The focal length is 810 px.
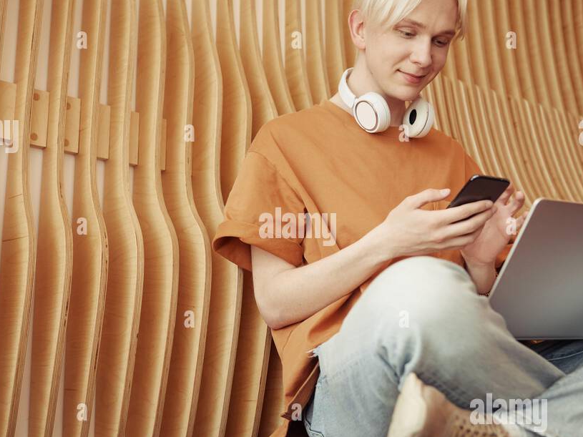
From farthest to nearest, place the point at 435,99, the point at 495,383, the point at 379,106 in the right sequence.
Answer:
1. the point at 435,99
2. the point at 379,106
3. the point at 495,383

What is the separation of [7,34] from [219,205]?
23.8 inches

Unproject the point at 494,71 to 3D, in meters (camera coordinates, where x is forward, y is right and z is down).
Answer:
(3.04, 0.76, -0.55)

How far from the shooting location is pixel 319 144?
5.48ft

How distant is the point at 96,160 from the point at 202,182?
0.27m

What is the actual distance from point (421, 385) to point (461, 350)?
89 mm

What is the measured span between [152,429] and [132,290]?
0.31 metres

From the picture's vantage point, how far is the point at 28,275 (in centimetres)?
166

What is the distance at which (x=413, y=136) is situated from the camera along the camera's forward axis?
1.70 m

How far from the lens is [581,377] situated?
130 centimetres

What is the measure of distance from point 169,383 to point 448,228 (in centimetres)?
84

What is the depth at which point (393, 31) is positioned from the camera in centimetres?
164

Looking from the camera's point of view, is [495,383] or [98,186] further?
[98,186]

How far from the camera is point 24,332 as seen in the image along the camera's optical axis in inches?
64.3

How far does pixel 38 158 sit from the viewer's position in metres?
1.82

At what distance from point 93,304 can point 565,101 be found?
223 centimetres

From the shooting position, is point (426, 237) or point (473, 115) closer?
point (426, 237)

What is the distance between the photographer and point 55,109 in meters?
1.83

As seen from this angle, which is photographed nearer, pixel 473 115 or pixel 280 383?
pixel 280 383

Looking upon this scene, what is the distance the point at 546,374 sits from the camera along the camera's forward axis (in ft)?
4.27

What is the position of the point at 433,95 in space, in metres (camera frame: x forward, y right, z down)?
(2.72, 0.47, -0.41)

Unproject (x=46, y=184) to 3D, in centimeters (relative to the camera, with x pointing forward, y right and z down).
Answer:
(180, -54, -7)

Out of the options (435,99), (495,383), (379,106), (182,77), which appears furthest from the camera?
(435,99)
